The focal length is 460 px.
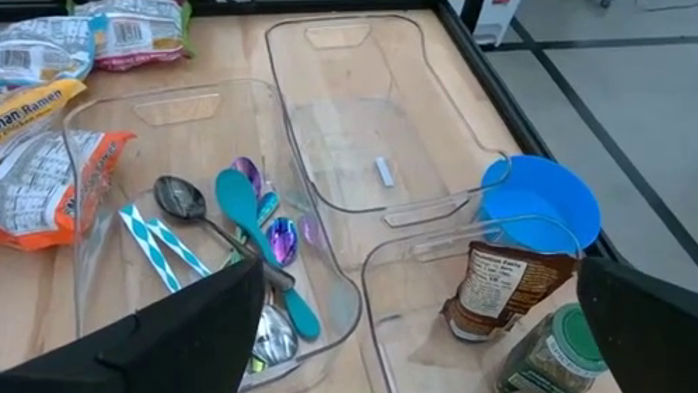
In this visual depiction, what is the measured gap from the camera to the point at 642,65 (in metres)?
2.19

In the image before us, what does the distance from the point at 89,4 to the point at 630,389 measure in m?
0.67

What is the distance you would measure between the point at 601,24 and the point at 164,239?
107.74 inches

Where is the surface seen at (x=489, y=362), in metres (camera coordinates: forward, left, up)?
(0.372, -0.118, -0.139)

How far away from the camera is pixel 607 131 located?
6.024 ft

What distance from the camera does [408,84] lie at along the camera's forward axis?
0.60m

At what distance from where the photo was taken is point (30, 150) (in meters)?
0.41

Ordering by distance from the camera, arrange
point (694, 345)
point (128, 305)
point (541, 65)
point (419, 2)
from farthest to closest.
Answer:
point (541, 65) > point (419, 2) > point (128, 305) > point (694, 345)

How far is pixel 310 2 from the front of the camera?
66.7cm

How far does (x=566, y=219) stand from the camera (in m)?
0.44

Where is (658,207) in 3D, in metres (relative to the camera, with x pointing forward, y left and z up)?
(1.577, -1.119, -0.038)

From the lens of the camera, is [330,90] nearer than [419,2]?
Yes

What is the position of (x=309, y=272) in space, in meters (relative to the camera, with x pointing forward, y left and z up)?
(0.413, 0.035, -0.069)

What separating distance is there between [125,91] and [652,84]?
2343mm

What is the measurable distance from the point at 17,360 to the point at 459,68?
1.883ft

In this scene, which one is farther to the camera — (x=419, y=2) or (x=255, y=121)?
(x=419, y=2)

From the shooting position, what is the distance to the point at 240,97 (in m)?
0.55

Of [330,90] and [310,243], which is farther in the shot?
[330,90]

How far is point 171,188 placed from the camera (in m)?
0.44

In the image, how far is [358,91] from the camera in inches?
22.74

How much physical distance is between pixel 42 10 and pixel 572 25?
2496 mm

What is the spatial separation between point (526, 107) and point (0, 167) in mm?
1873

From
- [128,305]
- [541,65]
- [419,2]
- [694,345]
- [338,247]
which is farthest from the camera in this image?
[541,65]
